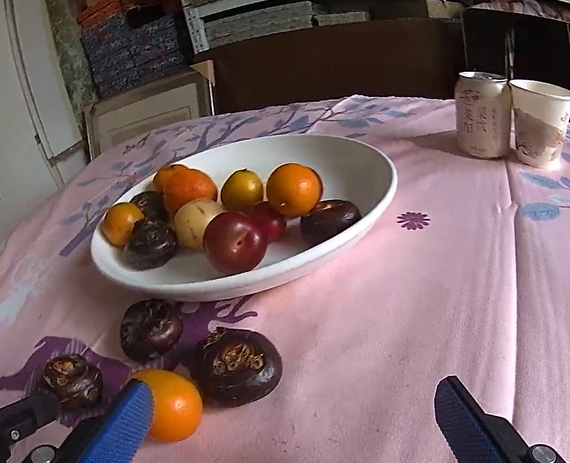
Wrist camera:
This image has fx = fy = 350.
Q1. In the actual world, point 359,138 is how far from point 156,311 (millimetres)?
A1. 328 millimeters

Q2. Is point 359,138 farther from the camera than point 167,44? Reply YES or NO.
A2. NO

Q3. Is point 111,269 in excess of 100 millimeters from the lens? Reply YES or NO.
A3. YES

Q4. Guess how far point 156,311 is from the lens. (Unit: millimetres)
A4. 199 millimeters

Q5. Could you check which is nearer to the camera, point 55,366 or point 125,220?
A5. point 55,366

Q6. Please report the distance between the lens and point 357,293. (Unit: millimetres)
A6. 209 millimeters

